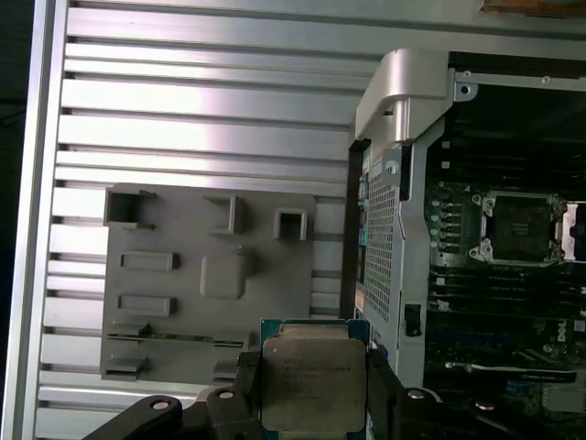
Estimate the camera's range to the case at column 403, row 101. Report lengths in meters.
0.230 m.
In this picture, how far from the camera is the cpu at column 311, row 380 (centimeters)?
14.9 cm.
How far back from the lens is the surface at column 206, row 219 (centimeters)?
38.6 cm.
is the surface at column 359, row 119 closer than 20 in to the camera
Yep.
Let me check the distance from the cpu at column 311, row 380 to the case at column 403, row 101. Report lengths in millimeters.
175 mm.
